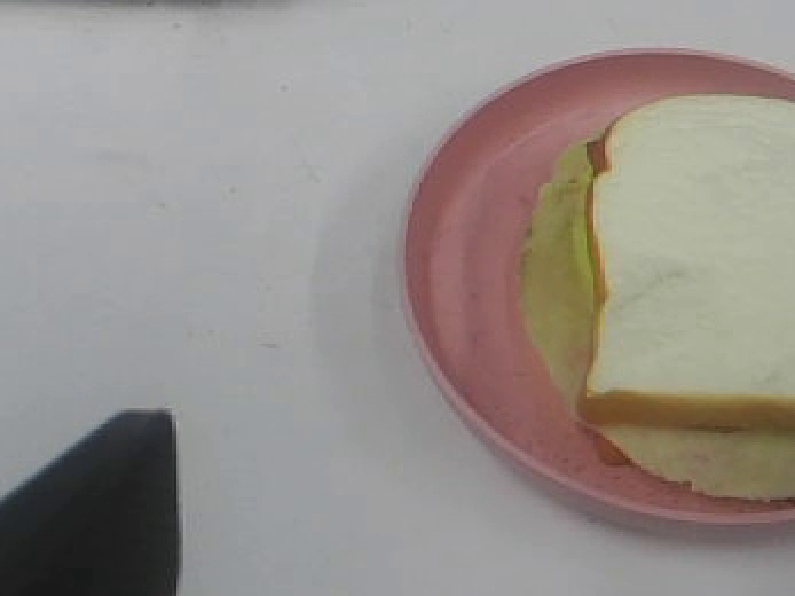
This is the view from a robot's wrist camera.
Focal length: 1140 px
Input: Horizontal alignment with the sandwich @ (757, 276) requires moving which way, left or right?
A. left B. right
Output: B
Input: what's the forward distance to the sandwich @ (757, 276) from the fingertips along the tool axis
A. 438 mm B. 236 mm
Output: B
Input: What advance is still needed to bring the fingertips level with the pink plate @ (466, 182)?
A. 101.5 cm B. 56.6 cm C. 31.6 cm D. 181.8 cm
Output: C
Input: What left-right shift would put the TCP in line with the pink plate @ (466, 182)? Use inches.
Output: 0.4 in to the left.
